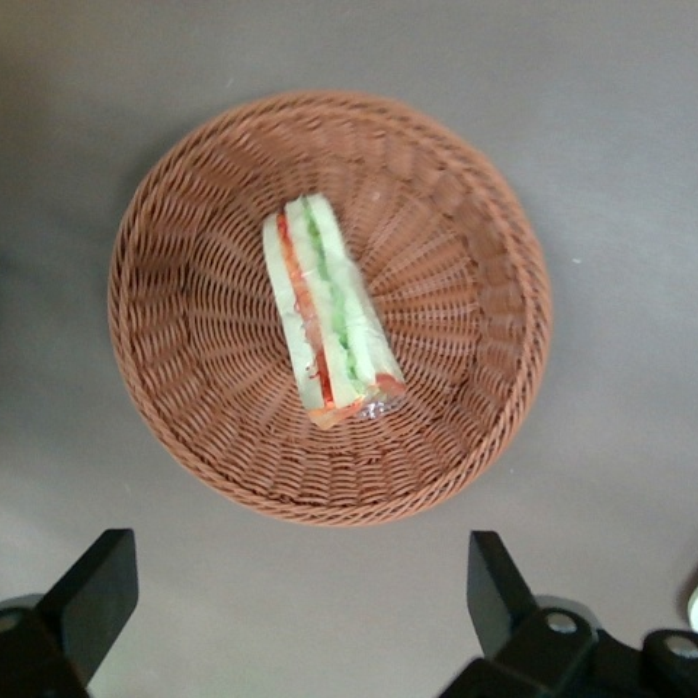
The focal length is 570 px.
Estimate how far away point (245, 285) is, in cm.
40.9
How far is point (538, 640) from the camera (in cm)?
9.8
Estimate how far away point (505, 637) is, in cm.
11.2
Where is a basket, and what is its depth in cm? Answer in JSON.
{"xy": [201, 422], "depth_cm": 42.7}
